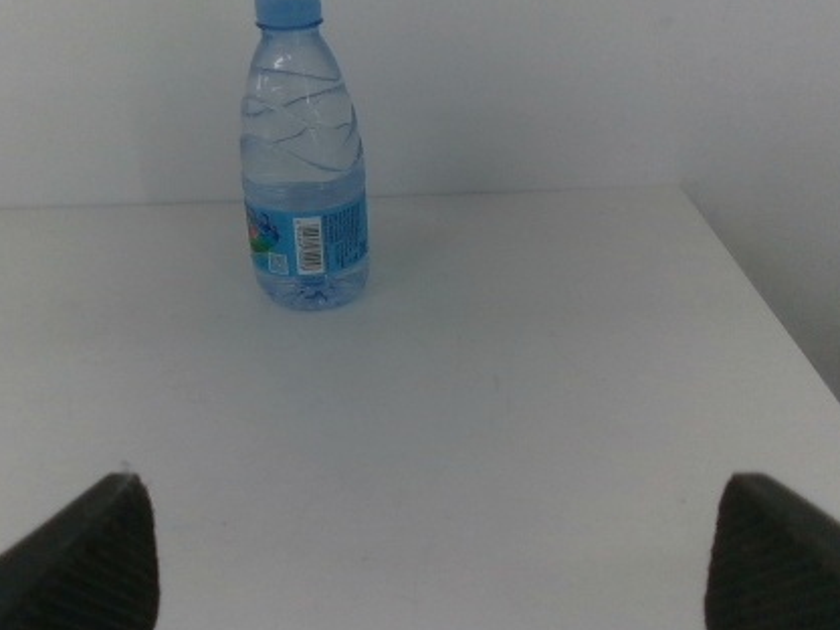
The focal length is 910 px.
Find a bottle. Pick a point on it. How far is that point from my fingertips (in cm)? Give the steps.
Where the fingertips would meet: at (429, 550), depth ≈ 11.9 cm
Bottle: at (301, 148), depth ≈ 46.2 cm
Forward = object depth - fingertip depth = 46.2 - 11.9 = 34.3 cm
Right of the fingertips ≈ -4.3 cm
Down from the fingertips ≈ -11.1 cm
Total distance = √(forward² + right² + down²) = √(34.3² + (-4.3)² + (-11.1)²) = 36.3 cm
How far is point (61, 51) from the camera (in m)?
0.584
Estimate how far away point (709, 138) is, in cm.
62.3
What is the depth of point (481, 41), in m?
0.587
